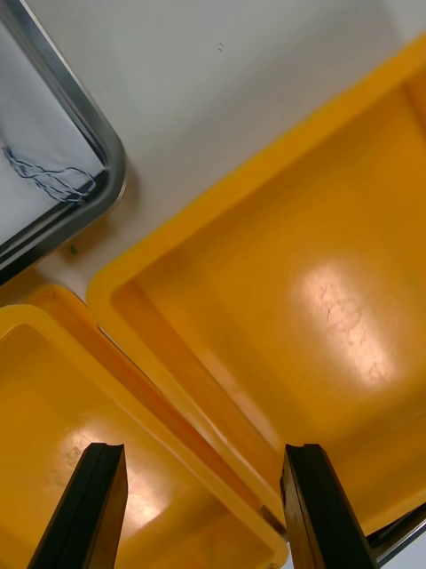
Tell me which of the point at (55, 393) and the point at (263, 121) sits nearer to the lens.
the point at (263, 121)
Camera-wise, the point at (169, 213) or the point at (92, 366), which is closer?
the point at (92, 366)
Find the distance between the point at (219, 448) and the camera.
approximately 27.7 centimetres
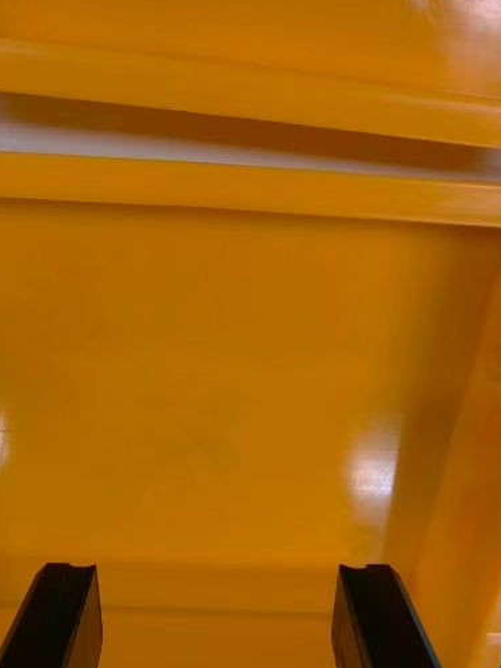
Tell me which of the point at (457, 311) and the point at (202, 118) sits nearer to the lens.
the point at (202, 118)
Camera-wise, the point at (365, 144) or the point at (274, 353), which is closer?
the point at (365, 144)
Find the distance between the point at (162, 98) and the camera.
approximately 16.2 centimetres
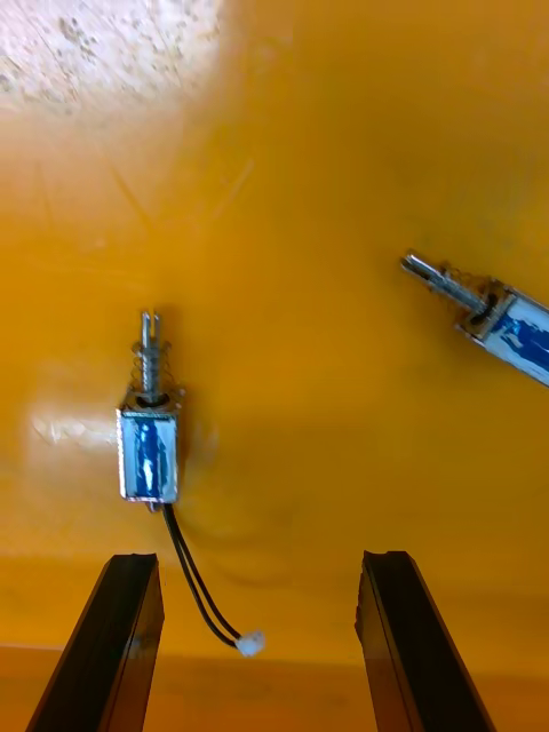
Tell me which of the point at (207, 261) and the point at (66, 469) sits nearer to the lens.
the point at (207, 261)
Camera-wise, the point at (237, 530) or the point at (324, 149), which is closer?
the point at (324, 149)
Find the distance between the point at (248, 446) and the camera.
approximately 13.6 centimetres
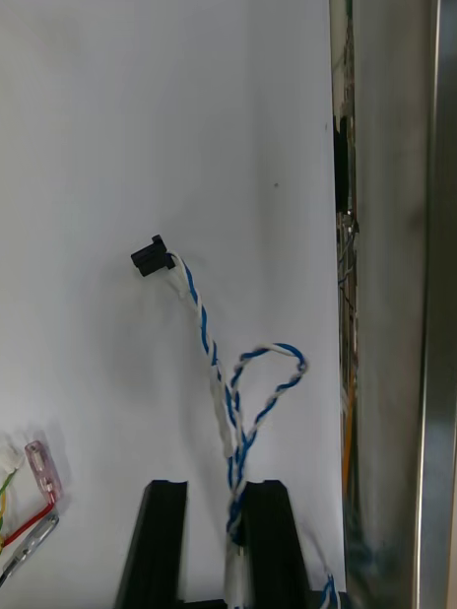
Tell me which of the point at (64, 133) and the point at (351, 447) sits nearer to the lens.
the point at (64, 133)
Camera-wise, the point at (193, 122) or the point at (42, 472), which is closer?
the point at (193, 122)
Find the distance between the point at (22, 526) and the camera.
approximately 13.8 centimetres
